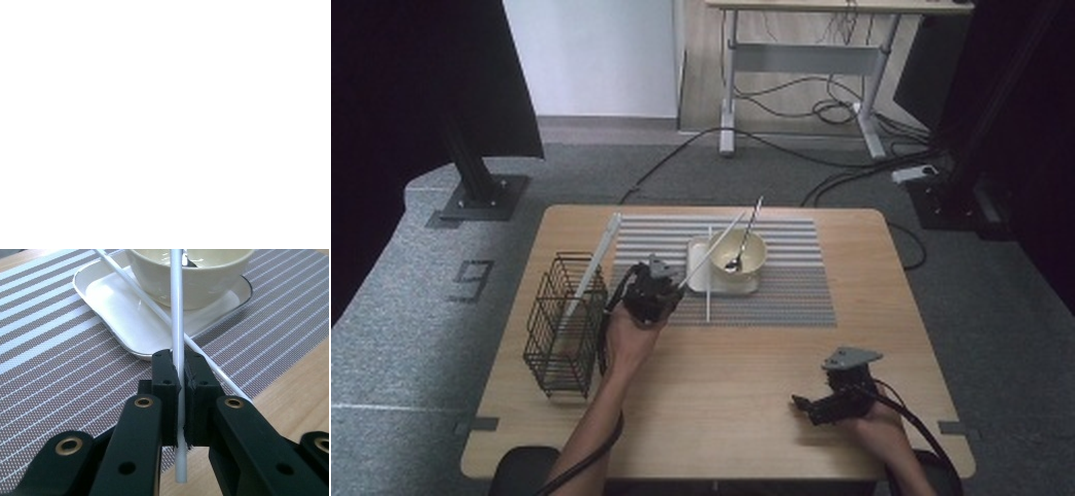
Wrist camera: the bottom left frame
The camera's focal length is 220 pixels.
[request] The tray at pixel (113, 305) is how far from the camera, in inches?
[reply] Looks like 9.3 in.
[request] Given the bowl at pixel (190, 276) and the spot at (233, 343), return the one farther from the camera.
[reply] The spot at (233, 343) is further away.
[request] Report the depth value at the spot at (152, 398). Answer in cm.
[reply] 7.8 cm.
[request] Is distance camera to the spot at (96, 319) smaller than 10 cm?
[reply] no
